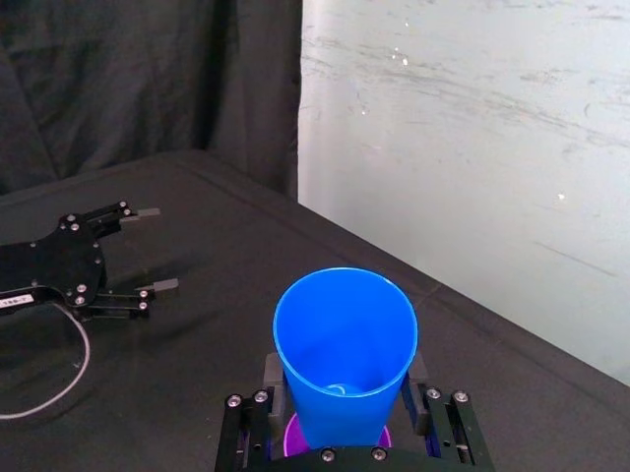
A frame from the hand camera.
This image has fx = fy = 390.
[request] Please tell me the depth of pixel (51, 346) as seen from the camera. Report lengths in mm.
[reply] Approximately 379 mm
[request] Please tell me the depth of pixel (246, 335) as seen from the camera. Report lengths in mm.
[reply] Approximately 400 mm
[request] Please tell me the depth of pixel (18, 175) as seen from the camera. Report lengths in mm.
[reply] Approximately 630 mm
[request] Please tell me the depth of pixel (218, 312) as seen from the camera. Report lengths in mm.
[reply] Approximately 425 mm
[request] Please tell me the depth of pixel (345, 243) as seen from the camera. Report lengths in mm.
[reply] Approximately 538 mm
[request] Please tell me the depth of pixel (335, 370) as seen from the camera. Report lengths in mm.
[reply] Approximately 198 mm
